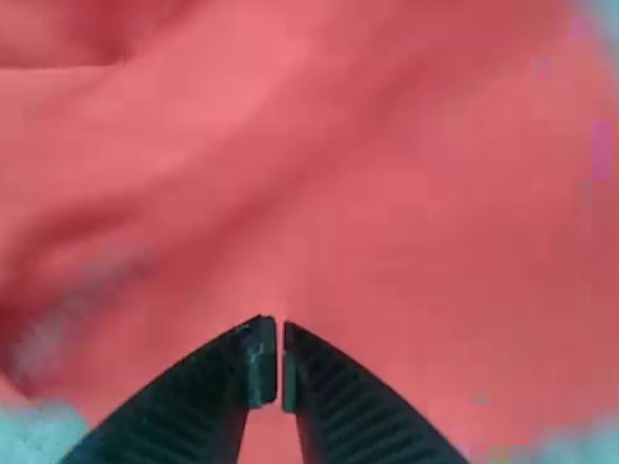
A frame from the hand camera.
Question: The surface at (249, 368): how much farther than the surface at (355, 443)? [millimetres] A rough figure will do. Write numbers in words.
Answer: twenty-five millimetres

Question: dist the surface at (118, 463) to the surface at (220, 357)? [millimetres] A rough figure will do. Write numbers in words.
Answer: thirty-four millimetres

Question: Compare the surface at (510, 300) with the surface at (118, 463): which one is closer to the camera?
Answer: the surface at (118, 463)

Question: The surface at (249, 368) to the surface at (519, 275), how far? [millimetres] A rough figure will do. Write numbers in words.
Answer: eighty-five millimetres

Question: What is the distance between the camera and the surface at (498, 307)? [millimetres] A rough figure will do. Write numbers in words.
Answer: one hundred sixty-five millimetres

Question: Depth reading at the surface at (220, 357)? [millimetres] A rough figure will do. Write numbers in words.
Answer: one hundred seventeen millimetres

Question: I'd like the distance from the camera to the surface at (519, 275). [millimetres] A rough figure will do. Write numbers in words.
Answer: one hundred sixty-one millimetres

